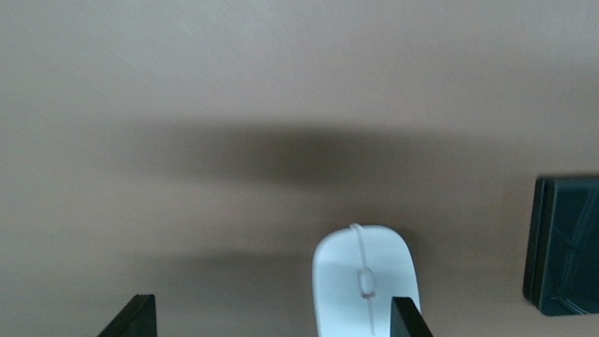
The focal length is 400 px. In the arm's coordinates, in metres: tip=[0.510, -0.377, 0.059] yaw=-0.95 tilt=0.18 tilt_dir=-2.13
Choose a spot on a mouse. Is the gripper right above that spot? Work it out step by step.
Mouse: pixel (363, 266)
Where the gripper would land: (272, 233)
Gap right in the image: about 0.050 m
Gap up in the image: about -0.017 m
Image right, in the arm's axes = (cos(yaw), sin(yaw)) = (cos(-0.95), sin(-0.95)) = (0.582, -0.813)
Image up, in the arm's axes = (-sin(yaw), cos(yaw)) = (0.813, 0.582)
Move = gap right * image right + gap up * image up = 0.050 * (0.582, -0.813) + (-0.017) * (0.813, 0.582) = (0.015, -0.051) m
New position = tip + move = (0.510, -0.377) + (0.015, -0.051) = (0.525, -0.428) m
Length of the move = sqrt(0.015^2 + (-0.051)^2) = 0.053 m
Lined up (within 0.02 m)? 0.053 >= 0.02, so no
